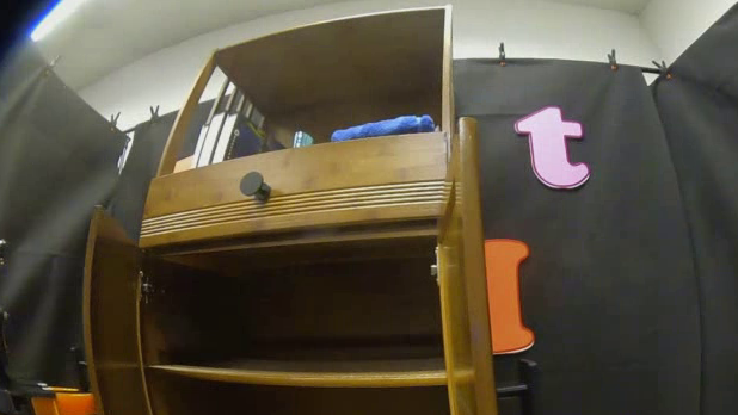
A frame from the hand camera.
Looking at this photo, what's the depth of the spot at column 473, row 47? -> 115.4 centimetres
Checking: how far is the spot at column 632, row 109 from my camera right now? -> 87.4 centimetres
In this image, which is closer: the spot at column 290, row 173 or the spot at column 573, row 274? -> the spot at column 290, row 173
